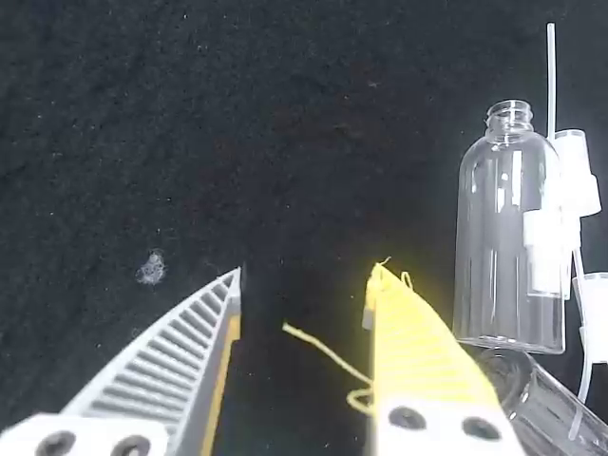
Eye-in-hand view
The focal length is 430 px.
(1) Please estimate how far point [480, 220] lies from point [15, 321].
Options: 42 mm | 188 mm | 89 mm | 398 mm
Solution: 188 mm
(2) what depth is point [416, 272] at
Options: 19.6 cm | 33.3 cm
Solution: 19.6 cm
